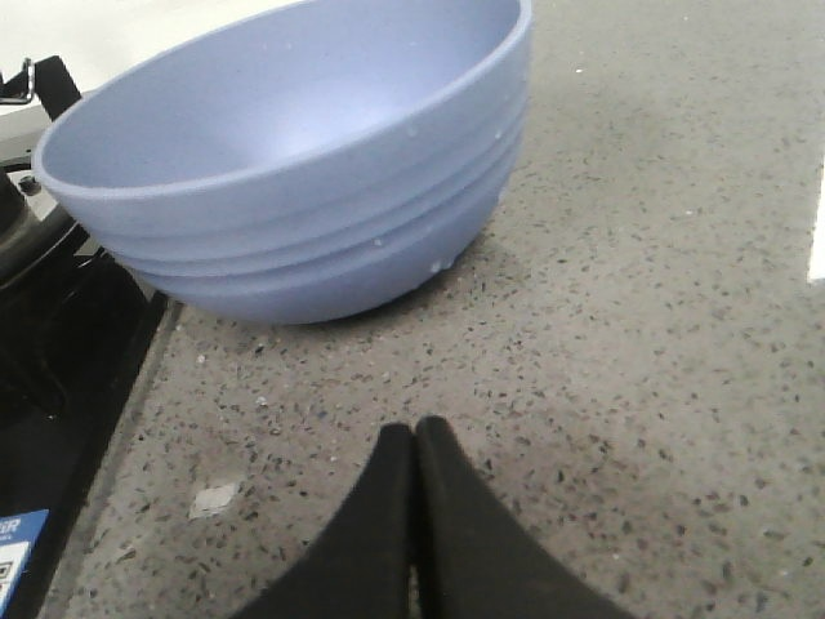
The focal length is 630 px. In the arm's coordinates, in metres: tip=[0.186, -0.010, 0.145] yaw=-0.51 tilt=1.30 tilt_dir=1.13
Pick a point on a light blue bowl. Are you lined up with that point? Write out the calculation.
Light blue bowl: at (288, 168)
Where the gripper would land, going straight down: (457, 554)
Error right in the picture ≈ -0.016 m
Error up in the picture ≈ 0.046 m
Picture right, in the arm's axes = (cos(yaw), sin(yaw)) = (cos(-0.51), sin(-0.51)) = (0.873, -0.488)
Picture up, in the arm's axes = (-sin(yaw), cos(yaw)) = (0.488, 0.873)
Move = error right × picture right + error up × picture up = -0.016 × (0.873, -0.488) + 0.046 × (0.488, 0.873) = (0.008, 0.048) m
Target = tip + move = (0.186, -0.010) + (0.008, 0.048) = (0.194, 0.038) m
Distance to move = √(0.008² + 0.048²) = 0.049 m
Lined up (within 0.02 m)? 0.049 ≥ 0.02, so no
